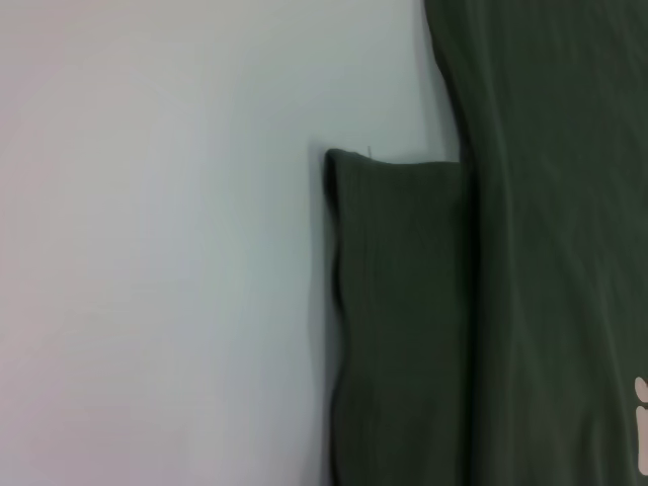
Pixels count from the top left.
Input: Does the gap between the lens and the desk @ (153, 254) exceed 400 mm?
Output: No.
Input: Can you tell me which is farther away, the point at (620, 293) or the point at (486, 223)? Answer in a sentence.
Output: When the point at (620, 293) and the point at (486, 223) are compared by camera distance, the farther is the point at (620, 293).
Input: What's the distance between the desk @ (153, 254) and the shirt @ (557, 203) (mm)? Answer in a sentence.
Output: The shirt @ (557, 203) lies at a distance from the desk @ (153, 254) of about 226 mm.
Input: Distance from camera: which is greater, the point at (495, 59) or the point at (628, 152)? Answer in a sentence.
Output: Measured from the camera, the farther of the point at (495, 59) and the point at (628, 152) is the point at (628, 152).
Input: The shirt @ (557, 203) or the point at (88, 98): which one is farther away from the camera? Answer in a sentence.
Output: Of the shirt @ (557, 203) and the point at (88, 98), the one with the larger depth is the shirt @ (557, 203).
